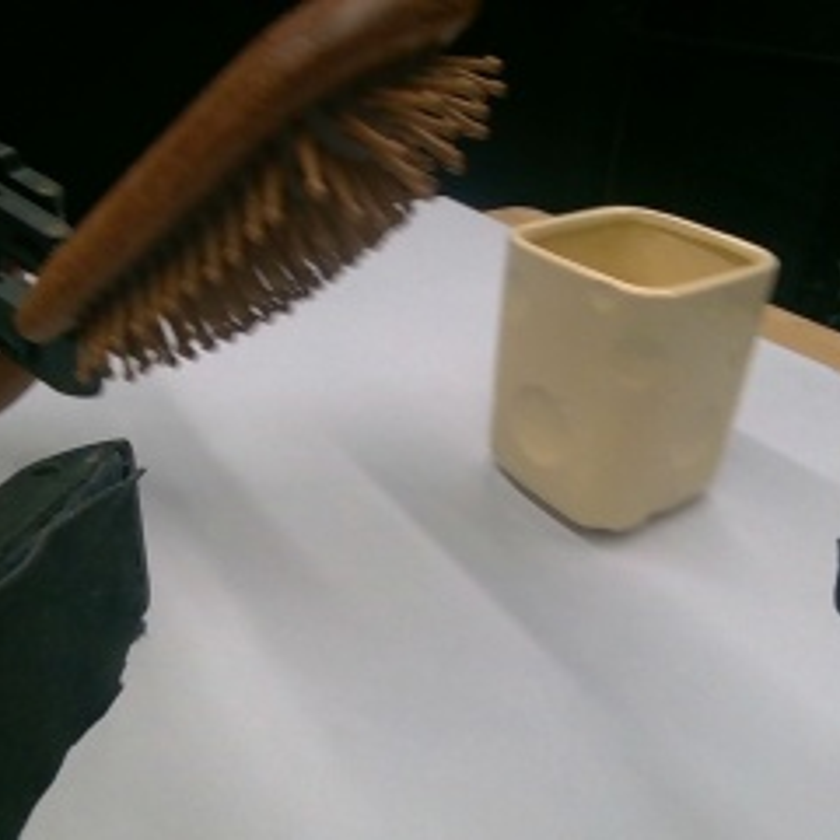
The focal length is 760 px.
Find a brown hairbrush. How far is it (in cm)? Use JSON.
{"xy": [281, 180], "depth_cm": 16.4}
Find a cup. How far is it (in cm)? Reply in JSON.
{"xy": [582, 337], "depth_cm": 27.2}
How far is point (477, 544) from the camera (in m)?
0.31
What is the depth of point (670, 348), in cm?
26.3
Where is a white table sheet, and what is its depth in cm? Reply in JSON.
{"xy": [435, 670], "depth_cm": 25.4}
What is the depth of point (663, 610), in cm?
28.0
